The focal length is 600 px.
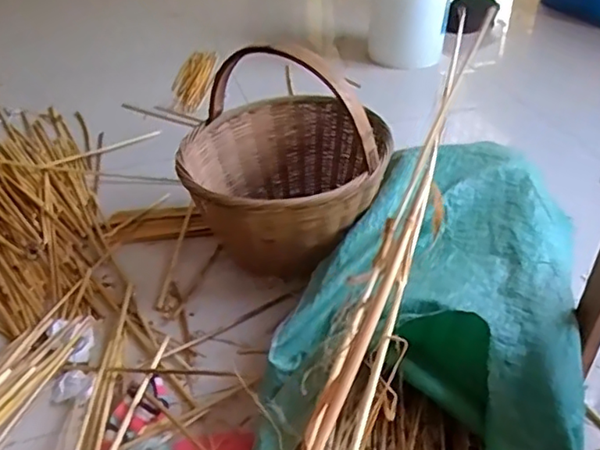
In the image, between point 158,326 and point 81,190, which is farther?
point 81,190

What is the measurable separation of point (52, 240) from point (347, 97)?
723 mm

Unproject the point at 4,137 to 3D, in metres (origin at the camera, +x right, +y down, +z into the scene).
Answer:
(-0.859, -0.255, 1.736)

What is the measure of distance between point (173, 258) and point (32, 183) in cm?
48.8

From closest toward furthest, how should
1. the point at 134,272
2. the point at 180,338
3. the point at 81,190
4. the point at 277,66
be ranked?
the point at 180,338, the point at 134,272, the point at 81,190, the point at 277,66

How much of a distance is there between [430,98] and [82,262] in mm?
1452

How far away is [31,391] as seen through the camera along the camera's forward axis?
3.329ft

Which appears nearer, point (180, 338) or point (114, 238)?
point (180, 338)

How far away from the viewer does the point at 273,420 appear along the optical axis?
823 millimetres

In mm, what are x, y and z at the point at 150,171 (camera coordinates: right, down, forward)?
(-398, -142, 1590)

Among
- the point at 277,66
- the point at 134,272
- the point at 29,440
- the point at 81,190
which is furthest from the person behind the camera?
the point at 277,66

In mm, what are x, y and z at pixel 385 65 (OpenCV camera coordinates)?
(309, -577, 2157)

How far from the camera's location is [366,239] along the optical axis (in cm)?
105.0

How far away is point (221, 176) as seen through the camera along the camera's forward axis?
135.0cm

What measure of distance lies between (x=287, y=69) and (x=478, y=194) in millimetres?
1130

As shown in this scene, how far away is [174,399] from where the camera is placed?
994mm

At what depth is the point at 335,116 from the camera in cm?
134.6

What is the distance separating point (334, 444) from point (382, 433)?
66mm

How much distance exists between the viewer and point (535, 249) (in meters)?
1.005

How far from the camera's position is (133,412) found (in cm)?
93.7

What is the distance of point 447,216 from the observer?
1125 mm

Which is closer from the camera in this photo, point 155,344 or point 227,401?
point 227,401

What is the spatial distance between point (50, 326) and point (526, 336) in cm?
82.9
